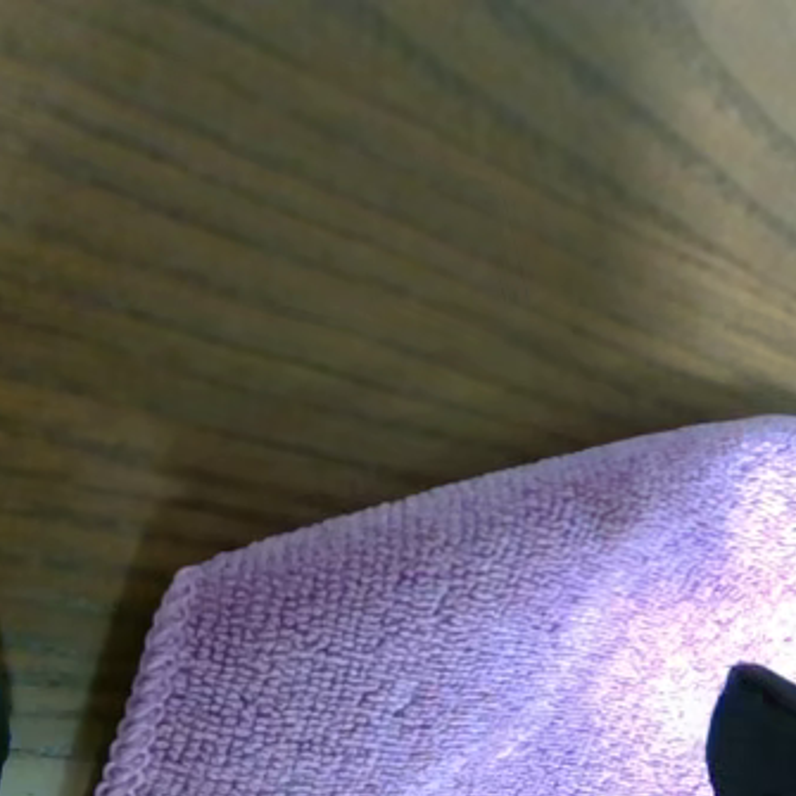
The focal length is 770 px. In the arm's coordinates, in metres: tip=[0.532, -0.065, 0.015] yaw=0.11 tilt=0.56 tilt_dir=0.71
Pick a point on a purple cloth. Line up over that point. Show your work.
Purple cloth: at (431, 673)
Spot straight below the gripper: (312, 671)
Error right in the picture ≈ 0.019 m
Error up in the picture ≈ -0.004 m
Picture right, in the arm's axes = (cos(yaw), sin(yaw)) = (cos(0.11), sin(0.11)) = (0.994, 0.110)
Picture up, in the arm's axes = (-sin(yaw), cos(yaw)) = (-0.110, 0.994)
Move = error right · picture right + error up · picture up = 0.019 · (0.994, 0.110) + (-0.004) · (-0.110, 0.994) = (0.019, -0.002) m
Goal = tip + move = (0.532, -0.065) + (0.019, -0.002) = (0.551, -0.067) m
Distance to move = √(0.019² + (-0.002)²) = 0.019 m
Lined up before the move (within 0.02 m)? 0.019 < 0.02, so yes
